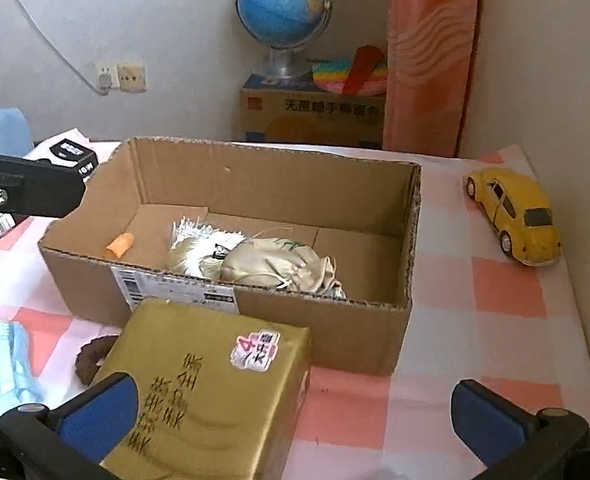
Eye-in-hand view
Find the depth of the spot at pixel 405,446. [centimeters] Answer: It's roughly 24 centimeters from the lens.
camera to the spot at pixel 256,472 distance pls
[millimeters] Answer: That's 182 millimeters.
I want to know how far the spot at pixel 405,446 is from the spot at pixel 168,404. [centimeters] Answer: Somewhere around 13 centimeters.
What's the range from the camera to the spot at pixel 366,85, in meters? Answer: The depth is 1.03 meters.
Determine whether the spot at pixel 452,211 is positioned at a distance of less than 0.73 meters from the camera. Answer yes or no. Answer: yes
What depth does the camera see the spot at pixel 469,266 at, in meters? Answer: 0.35 meters from the camera.
